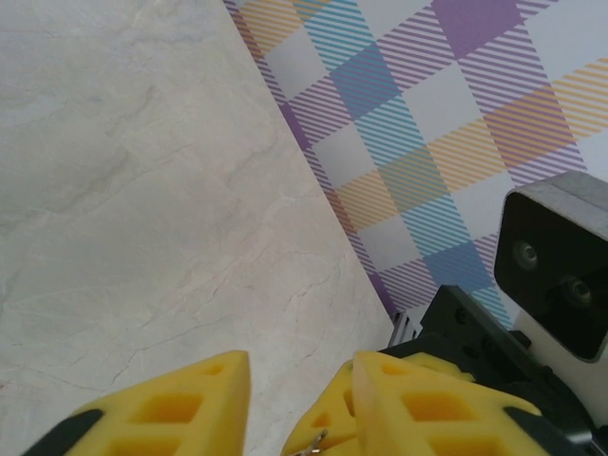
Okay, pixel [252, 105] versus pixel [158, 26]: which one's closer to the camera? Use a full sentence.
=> Comparing how far pixel [252, 105] and pixel [158, 26] are from the camera, the nearer is pixel [158, 26].
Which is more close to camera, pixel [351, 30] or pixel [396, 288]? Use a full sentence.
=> Checking pixel [351, 30] against pixel [396, 288], the one with less depth is pixel [351, 30].
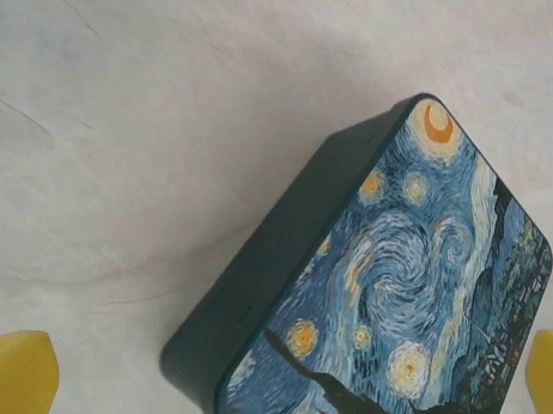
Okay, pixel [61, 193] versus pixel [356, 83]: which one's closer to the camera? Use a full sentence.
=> Comparing how far pixel [61, 193] and pixel [356, 83] are from the camera, the nearer is pixel [61, 193].
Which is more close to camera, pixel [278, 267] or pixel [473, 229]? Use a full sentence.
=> Checking pixel [278, 267] against pixel [473, 229], the one with less depth is pixel [278, 267].
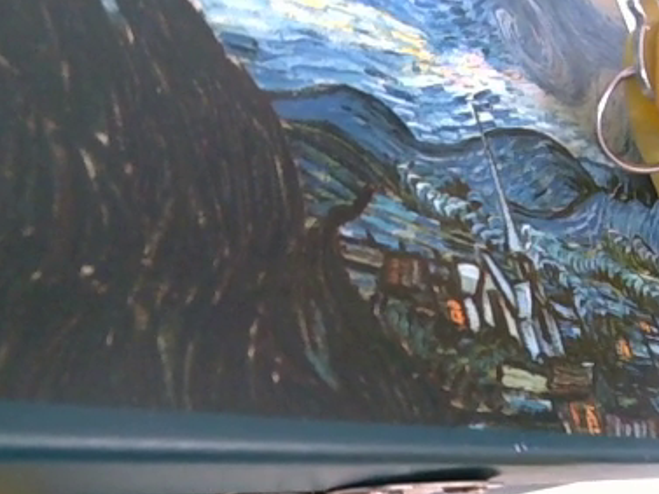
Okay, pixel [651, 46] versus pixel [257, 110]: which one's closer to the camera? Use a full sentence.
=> Comparing how far pixel [651, 46] and pixel [257, 110] are from the camera, the nearer is pixel [257, 110].
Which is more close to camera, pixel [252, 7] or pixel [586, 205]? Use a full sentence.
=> Checking pixel [252, 7] against pixel [586, 205], the one with less depth is pixel [252, 7].
